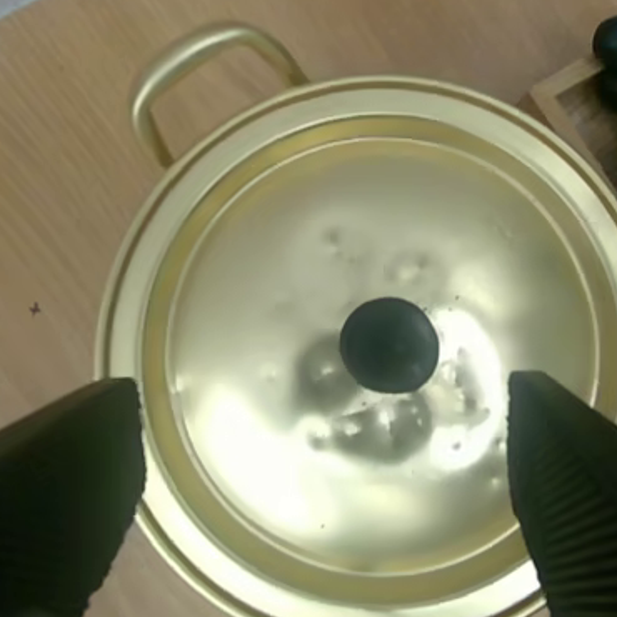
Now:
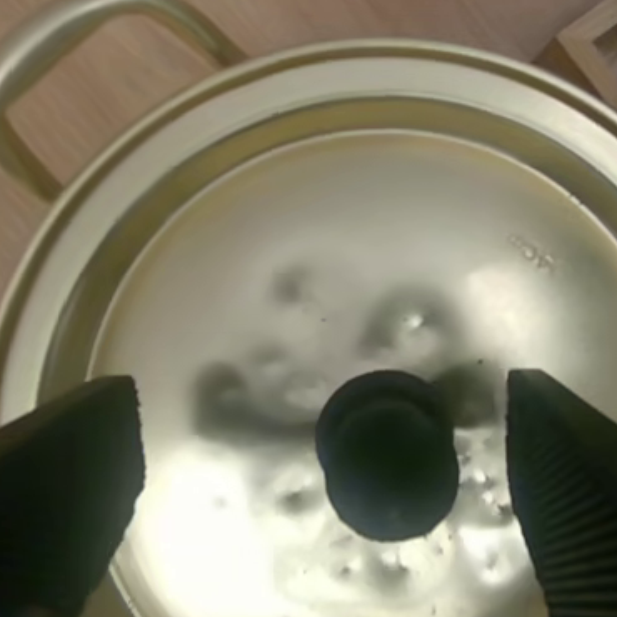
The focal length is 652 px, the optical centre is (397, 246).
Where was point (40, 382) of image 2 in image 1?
[148, 291]
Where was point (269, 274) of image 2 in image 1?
[314, 230]
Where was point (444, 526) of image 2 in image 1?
[423, 409]
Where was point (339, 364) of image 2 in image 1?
[359, 291]
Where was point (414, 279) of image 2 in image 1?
[414, 241]
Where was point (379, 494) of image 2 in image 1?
[385, 362]
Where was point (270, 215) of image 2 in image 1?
[318, 190]
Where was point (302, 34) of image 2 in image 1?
[337, 74]
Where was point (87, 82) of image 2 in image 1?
[169, 96]
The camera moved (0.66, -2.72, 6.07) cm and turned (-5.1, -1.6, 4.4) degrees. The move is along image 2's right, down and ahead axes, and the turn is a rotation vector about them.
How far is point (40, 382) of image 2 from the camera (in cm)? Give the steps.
In image 1: (148, 291)
Lens distortion: small
With the camera's turn undone = (148, 291) rotated by (5.1, 1.6, -4.4) degrees = (171, 251)
Disparity in x = 171 - 40 = 131 px
Pixels from centre = 171 - 397 = -226 px
Depth = (focal length * move right - pixels from centre * move ahead) / disparity = (652 * 0.66 - (-226) * 6.07) / 131 = (430.32 - (-1371.82)) / 131 = 1802.14 / 131 = 13.8 cm
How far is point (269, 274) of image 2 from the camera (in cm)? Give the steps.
In image 1: (314, 230)
Lens distortion: small
With the camera's turn undone = (314, 230) rotated by (5.1, 1.6, -4.4) degrees = (329, 178)
Disparity in y = 178 - 274 = -96 px
Pixels from centre = 178 - 246 = -68 px
Depth = (focal length * move down - pixels from centre * move ahead) / disparity = (652 * (-2.72) - (-68) * 6.07) / (-96) = (-1773.44 - (-412.76)) / (-96) = -1360.68 / (-96) = 14.2 cm
